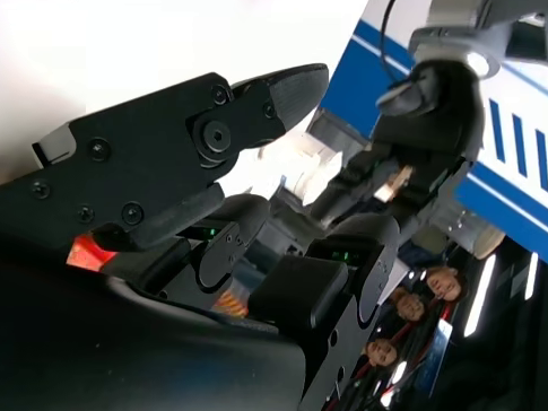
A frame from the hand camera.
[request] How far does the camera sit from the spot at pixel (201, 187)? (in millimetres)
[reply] Approximately 85 millimetres
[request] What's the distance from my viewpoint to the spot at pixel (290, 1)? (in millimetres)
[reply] Approximately 466 millimetres
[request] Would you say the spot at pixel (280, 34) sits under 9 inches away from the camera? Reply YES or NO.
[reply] NO
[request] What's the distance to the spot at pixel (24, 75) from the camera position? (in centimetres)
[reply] Approximately 25.5 centimetres
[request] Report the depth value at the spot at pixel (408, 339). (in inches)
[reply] Approximately 181.2 inches
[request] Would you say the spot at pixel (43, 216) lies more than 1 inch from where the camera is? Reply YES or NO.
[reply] YES
